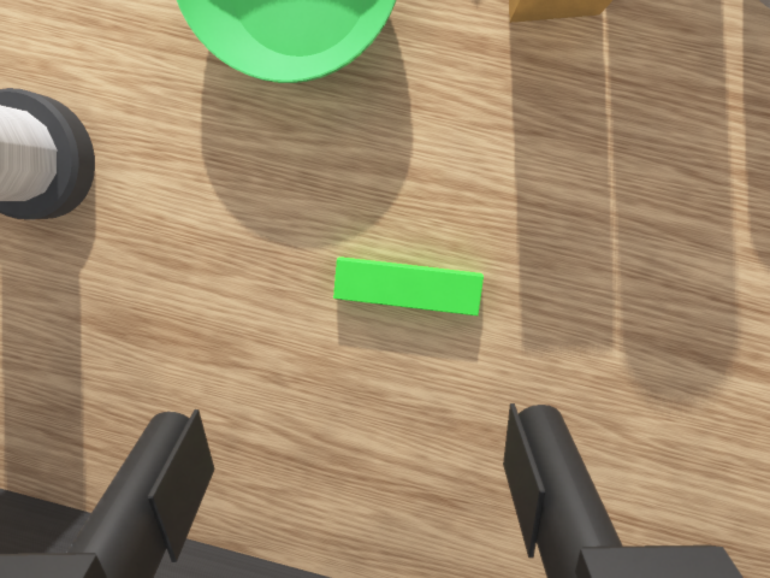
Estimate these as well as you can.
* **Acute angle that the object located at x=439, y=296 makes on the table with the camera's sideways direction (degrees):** 6
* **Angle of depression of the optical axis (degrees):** 79
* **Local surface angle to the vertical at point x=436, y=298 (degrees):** 90
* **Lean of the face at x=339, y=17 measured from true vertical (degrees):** 90
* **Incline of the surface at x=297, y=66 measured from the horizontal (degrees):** 41
